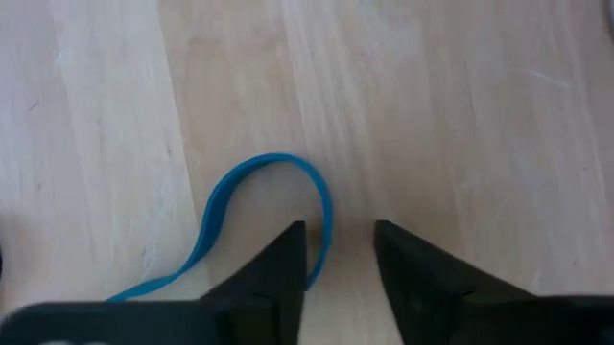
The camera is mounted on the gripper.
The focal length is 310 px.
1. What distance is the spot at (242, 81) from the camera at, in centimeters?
10.7 centimeters.
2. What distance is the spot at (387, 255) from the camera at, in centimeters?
9.3 centimeters.
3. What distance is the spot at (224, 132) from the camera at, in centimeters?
10.8 centimeters.
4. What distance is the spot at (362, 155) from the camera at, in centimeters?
10.2 centimeters.
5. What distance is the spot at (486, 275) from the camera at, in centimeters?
6.6 centimeters.
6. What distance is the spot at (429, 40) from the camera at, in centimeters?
9.7 centimeters.
